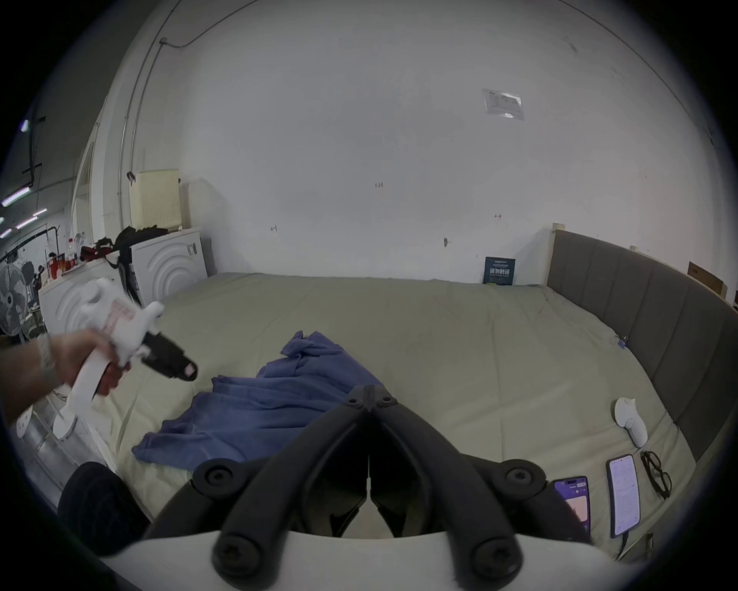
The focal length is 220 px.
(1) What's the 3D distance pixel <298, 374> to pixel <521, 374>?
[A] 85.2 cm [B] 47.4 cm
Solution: B
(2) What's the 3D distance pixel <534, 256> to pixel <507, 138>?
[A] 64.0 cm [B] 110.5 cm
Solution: A
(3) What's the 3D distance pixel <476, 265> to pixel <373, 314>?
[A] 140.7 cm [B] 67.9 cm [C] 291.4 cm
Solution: B
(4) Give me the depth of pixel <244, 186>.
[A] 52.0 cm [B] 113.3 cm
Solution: B
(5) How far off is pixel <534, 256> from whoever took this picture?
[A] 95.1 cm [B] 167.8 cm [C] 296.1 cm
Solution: A
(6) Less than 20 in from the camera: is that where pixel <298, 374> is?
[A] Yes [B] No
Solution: A
